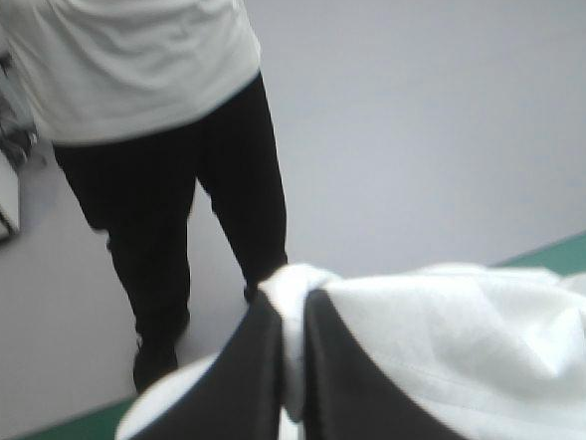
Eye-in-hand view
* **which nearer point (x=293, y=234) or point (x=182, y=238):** Point (x=182, y=238)
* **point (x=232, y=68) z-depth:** 89.6 centimetres
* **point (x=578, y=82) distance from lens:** 203.8 centimetres
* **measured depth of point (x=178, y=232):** 107.5 centimetres
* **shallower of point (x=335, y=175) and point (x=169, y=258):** Point (x=169, y=258)
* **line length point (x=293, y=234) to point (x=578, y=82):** 139.6 centimetres
